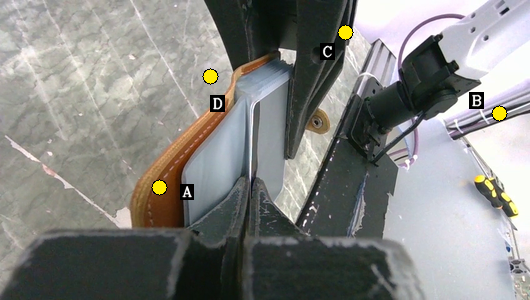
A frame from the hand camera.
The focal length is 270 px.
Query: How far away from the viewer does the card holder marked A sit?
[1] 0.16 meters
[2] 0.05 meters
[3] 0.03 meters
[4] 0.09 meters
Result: 4
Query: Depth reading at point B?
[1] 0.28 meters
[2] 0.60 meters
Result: 2
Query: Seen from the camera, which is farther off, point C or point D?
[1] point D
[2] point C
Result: 1
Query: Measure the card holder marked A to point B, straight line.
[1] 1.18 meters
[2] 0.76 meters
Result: 2
